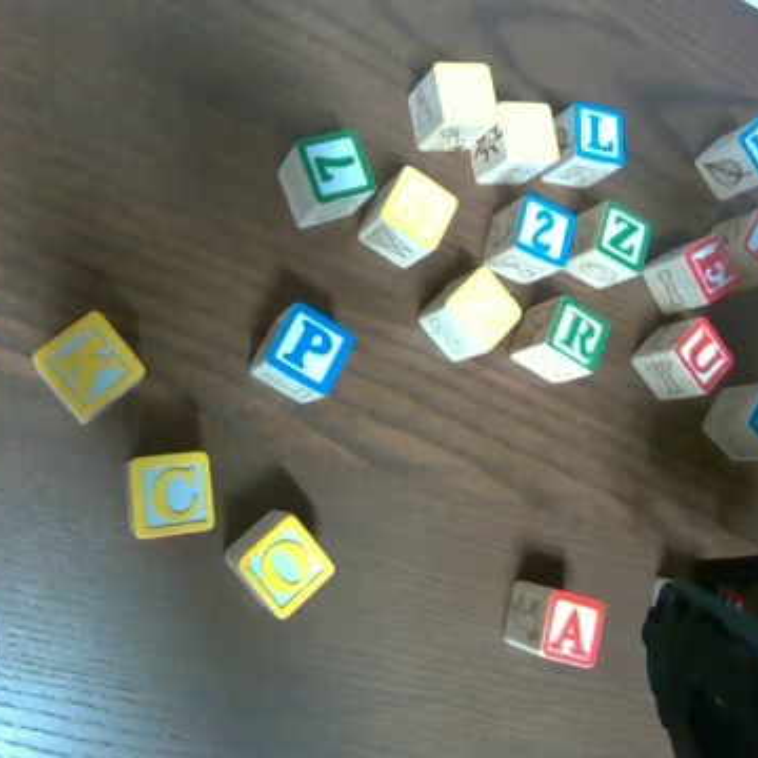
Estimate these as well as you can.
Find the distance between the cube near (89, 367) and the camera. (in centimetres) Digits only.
25.4
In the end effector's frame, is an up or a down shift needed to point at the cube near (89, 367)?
down
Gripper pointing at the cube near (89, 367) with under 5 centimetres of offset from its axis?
No.
